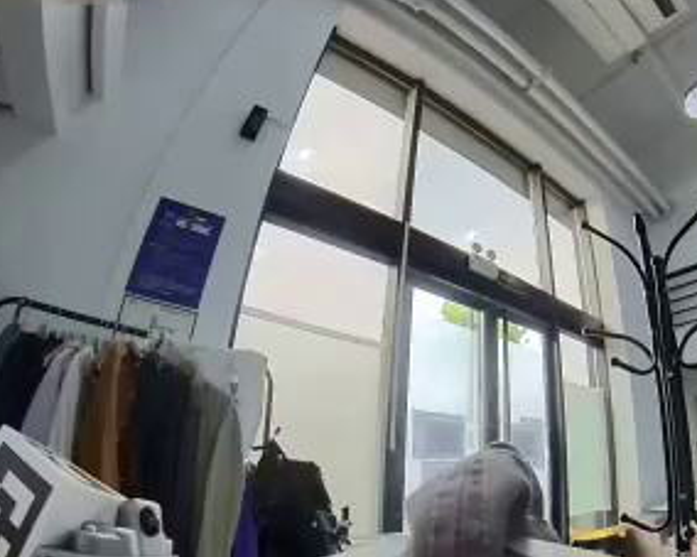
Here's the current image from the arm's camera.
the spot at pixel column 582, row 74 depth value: 3.66 m
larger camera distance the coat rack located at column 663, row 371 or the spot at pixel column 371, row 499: the spot at pixel column 371, row 499
